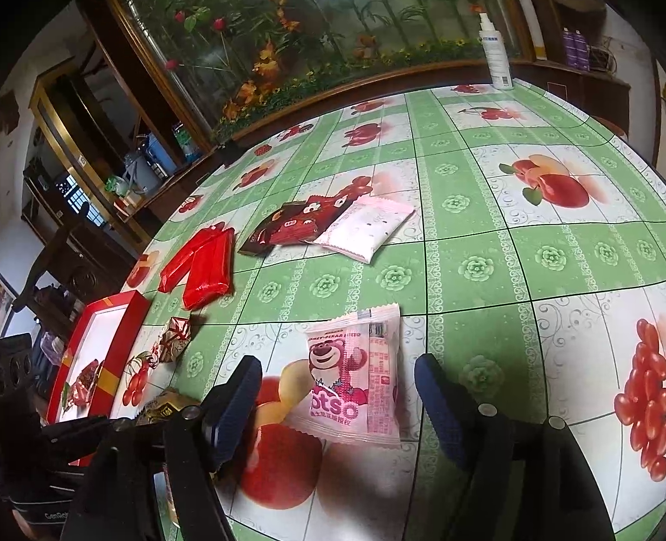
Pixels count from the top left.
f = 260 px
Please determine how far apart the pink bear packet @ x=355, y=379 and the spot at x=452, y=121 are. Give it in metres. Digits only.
0.350
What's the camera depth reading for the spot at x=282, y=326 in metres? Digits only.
0.172
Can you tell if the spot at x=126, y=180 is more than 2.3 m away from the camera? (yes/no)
no
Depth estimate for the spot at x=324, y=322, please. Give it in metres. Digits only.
0.161
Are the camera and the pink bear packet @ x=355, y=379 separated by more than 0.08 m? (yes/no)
yes
